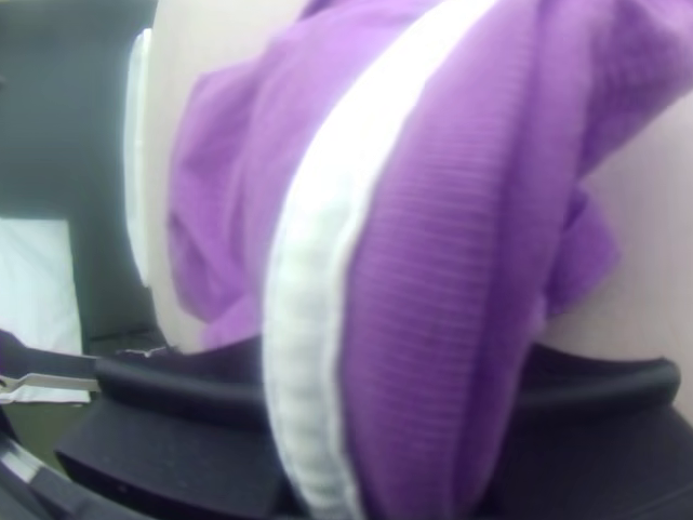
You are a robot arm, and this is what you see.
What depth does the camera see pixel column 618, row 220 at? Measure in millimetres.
Approximately 76 millimetres.

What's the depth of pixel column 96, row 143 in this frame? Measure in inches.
43.7 inches, roughly.

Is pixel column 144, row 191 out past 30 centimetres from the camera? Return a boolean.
true

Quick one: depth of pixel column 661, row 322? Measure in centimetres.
The depth is 7.0 centimetres.

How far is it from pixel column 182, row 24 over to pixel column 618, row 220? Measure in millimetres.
Somewhere around 485 millimetres.

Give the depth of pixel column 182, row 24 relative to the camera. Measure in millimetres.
The depth is 360 millimetres.

